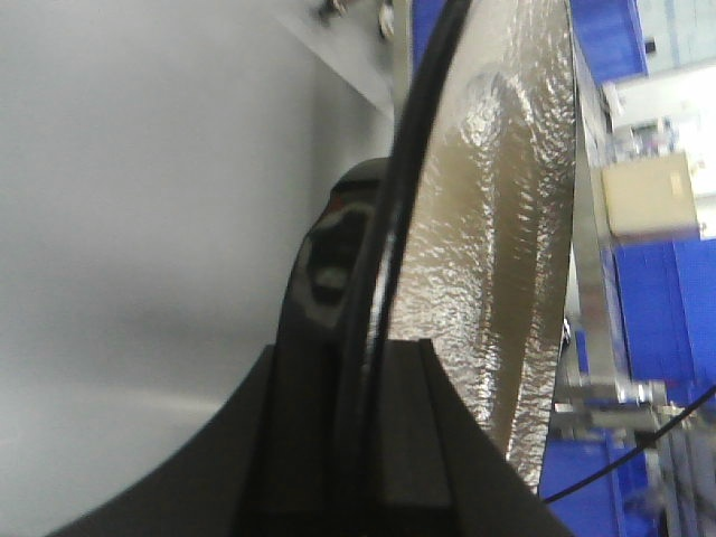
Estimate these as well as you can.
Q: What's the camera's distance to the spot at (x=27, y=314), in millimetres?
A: That's 937 mm.
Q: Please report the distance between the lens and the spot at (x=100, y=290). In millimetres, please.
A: It's 979 mm away.
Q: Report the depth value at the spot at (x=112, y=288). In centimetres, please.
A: It's roughly 98 cm from the lens.
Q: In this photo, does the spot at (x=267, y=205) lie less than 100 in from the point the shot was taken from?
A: yes
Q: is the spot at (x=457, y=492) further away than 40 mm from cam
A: yes
